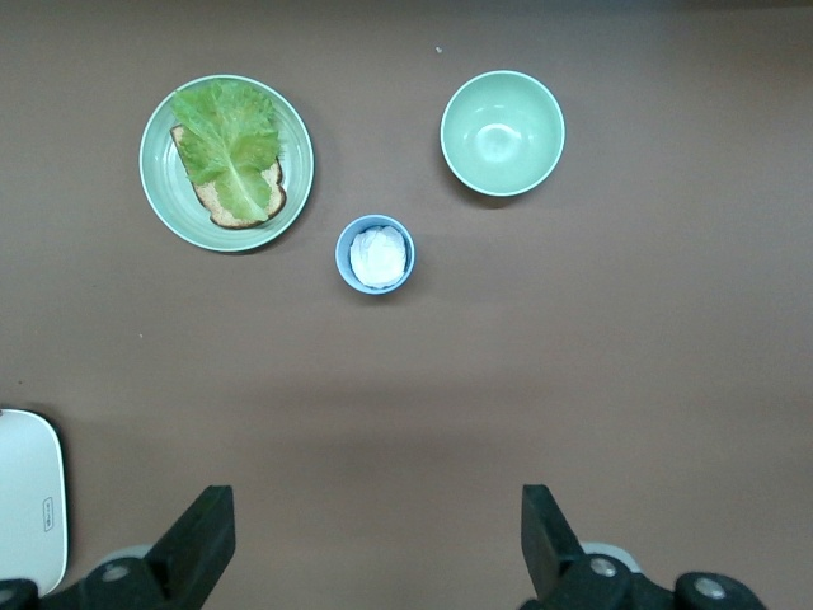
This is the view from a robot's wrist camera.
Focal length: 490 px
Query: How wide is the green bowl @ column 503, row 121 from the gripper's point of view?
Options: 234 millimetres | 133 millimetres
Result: 133 millimetres
